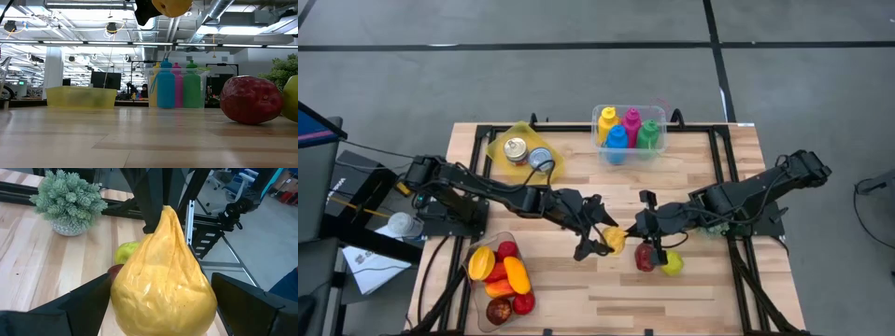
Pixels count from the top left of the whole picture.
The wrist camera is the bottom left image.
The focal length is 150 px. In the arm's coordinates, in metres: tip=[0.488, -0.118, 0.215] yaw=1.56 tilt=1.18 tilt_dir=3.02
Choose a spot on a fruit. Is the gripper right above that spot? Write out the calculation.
Fruit: at (162, 286)
Spot straight below the gripper: (164, 279)
Gap right in the picture ≈ -0.008 m
Gap up in the picture ≈ -0.020 m
Picture right, in the arm's axes = (cos(yaw), sin(yaw)) = (cos(1.56), sin(1.56)) = (0.011, 1.000)
Picture up, in the arm's axes = (-sin(yaw), cos(yaw)) = (-1.000, 0.011)
Move = gap right · picture right + gap up · picture up = -0.008 · (0.011, 1.000) + (-0.020) · (-1.000, 0.011) = (0.020, -0.008) m
Goal = tip + move = (0.488, -0.118) + (0.020, -0.008) = (0.508, -0.126) m
Distance to move = √(0.020² + (-0.008)²) = 0.022 m
Lined up (within 0.02 m)? 0.022 ≥ 0.02, so no
